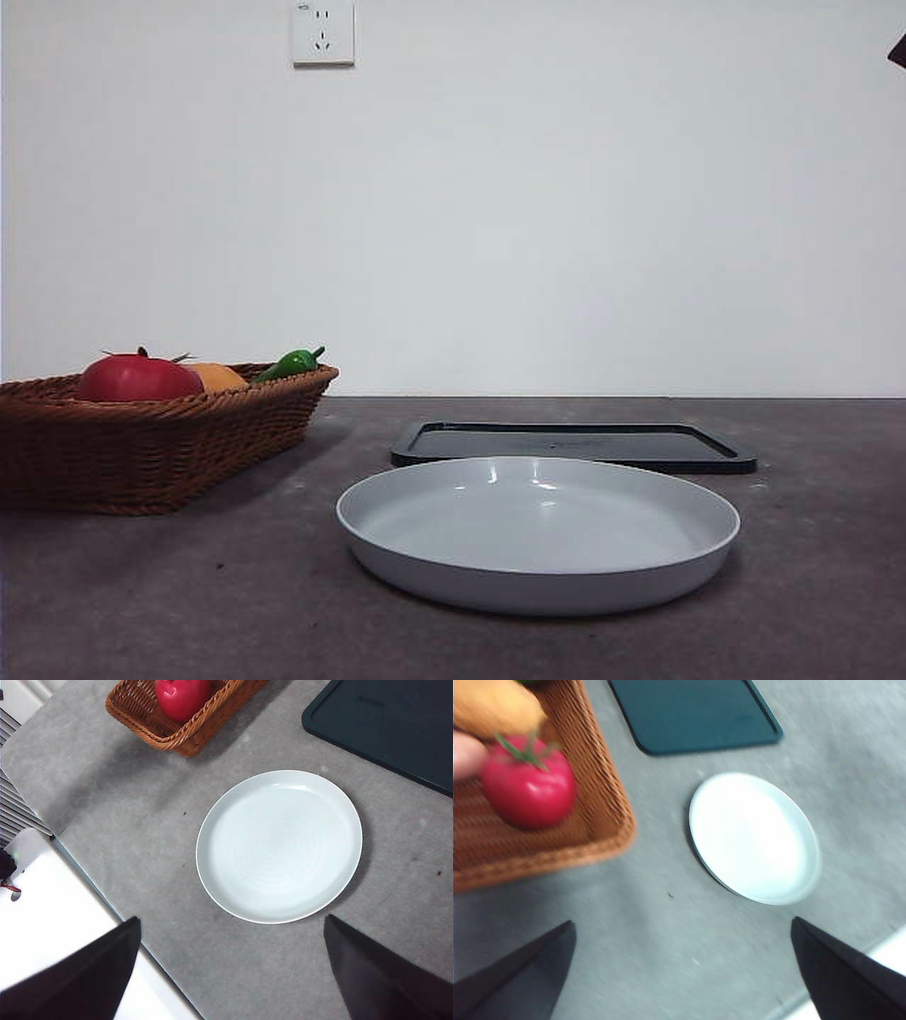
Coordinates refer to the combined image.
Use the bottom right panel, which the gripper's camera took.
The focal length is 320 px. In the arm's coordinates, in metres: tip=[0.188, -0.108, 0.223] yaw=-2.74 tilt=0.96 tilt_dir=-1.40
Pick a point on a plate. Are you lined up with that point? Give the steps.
Plate: at (754, 838)
Spot straight below the gripper: (616, 1003)
Gap right in the picture ≈ 0.159 m
Gap up in the picture ≈ 0.203 m
Picture right, in the arm's axes = (cos(yaw), sin(yaw)) = (cos(-2.74), sin(-2.74)) = (-0.920, -0.391)
Picture up, in the arm's axes = (-sin(yaw), cos(yaw)) = (0.391, -0.920)
Move = gap right × picture right + gap up × picture up = 0.159 × (-0.920, -0.391) + 0.203 × (0.391, -0.920) = (-0.067, -0.249) m
Goal = tip + move = (0.188, -0.108) + (-0.067, -0.249) = (0.121, -0.357) m
Distance to move = √((-0.067)² + (-0.249)²) = 0.258 m
Lined up (within 0.02 m)? 0.258 ≥ 0.02, so no
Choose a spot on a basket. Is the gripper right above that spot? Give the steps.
Basket: at (605, 831)
Spot straight below the gripper: (616, 1003)
Gap right in the picture ≈ -0.033 m
Gap up in the picture ≈ 0.147 m
Picture right, in the arm's axes = (cos(yaw), sin(yaw)) = (cos(-2.74), sin(-2.74)) = (-0.920, -0.391)
Picture up, in the arm's axes = (-sin(yaw), cos(yaw)) = (0.391, -0.920)
Move = gap right × picture right + gap up × picture up = -0.033 × (-0.920, -0.391) + 0.147 × (0.391, -0.920) = (0.088, -0.122) m
Goal = tip + move = (0.188, -0.108) + (0.088, -0.122) = (0.276, -0.230) m
Distance to move = √(0.088² + (-0.122)²) = 0.150 m
Lined up (within 0.02 m)? 0.150 ≥ 0.02, so no
